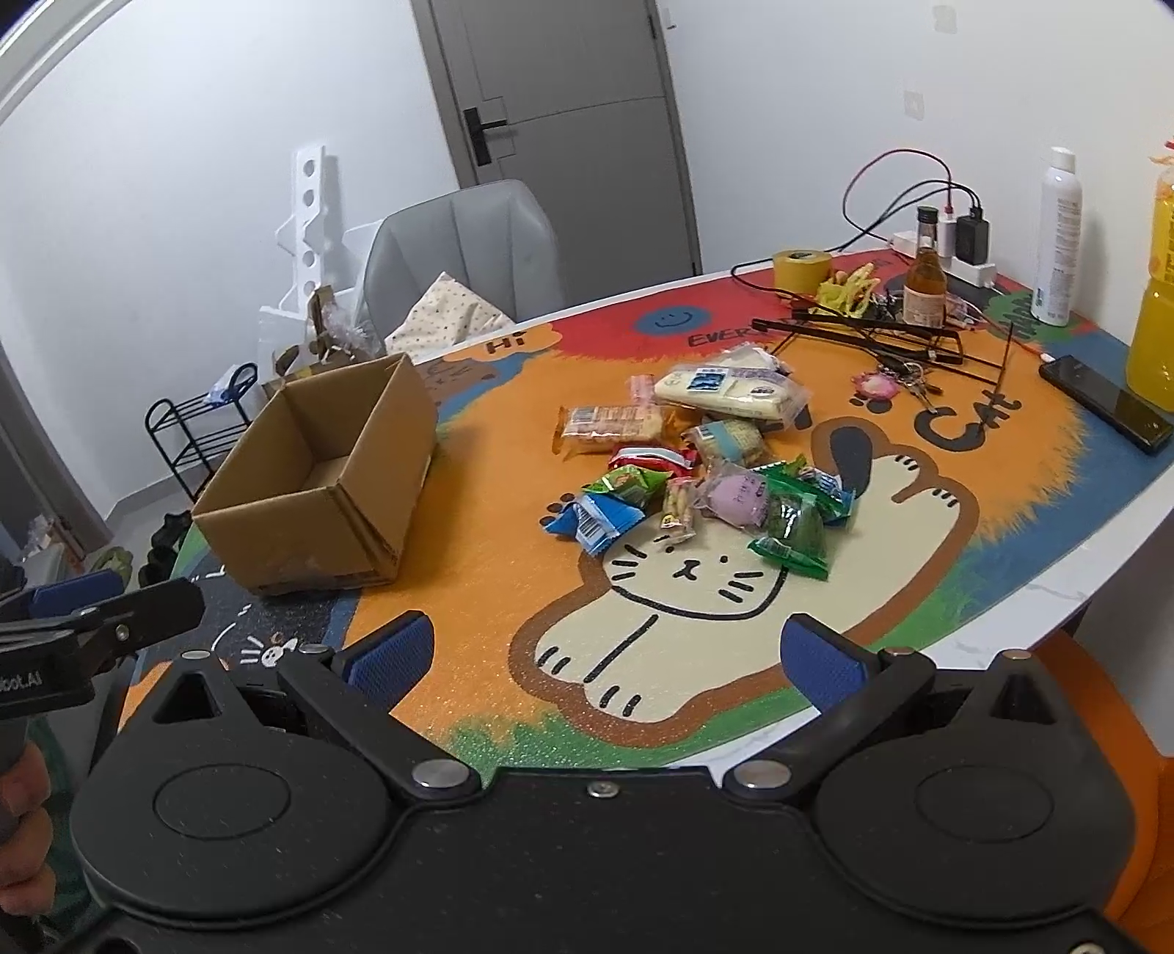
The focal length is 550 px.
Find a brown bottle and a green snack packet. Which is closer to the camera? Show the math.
Brown bottle: at (927, 279), depth: about 50.1 cm
Green snack packet: at (797, 538), depth: about 32.5 cm
Depths: 32.5 < 50.1
Closer to the camera: green snack packet
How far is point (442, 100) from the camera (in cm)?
160.3
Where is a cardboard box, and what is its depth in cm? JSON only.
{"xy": [312, 501], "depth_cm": 33.4}
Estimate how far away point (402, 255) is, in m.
1.18
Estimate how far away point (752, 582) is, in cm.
33.8
